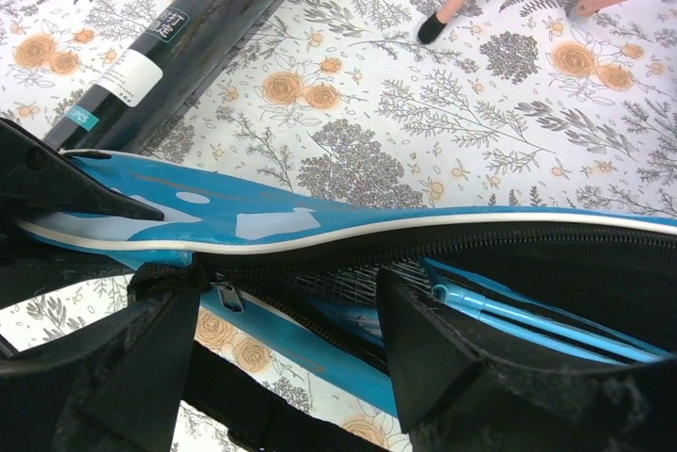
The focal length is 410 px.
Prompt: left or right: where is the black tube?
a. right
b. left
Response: b. left

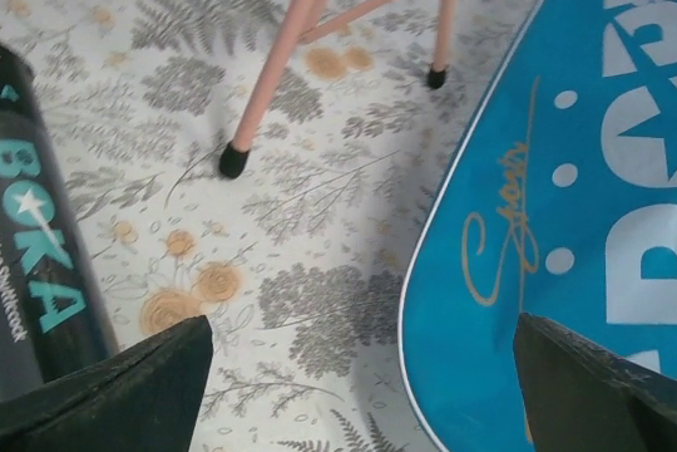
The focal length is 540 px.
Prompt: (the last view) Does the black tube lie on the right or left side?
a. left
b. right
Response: a. left

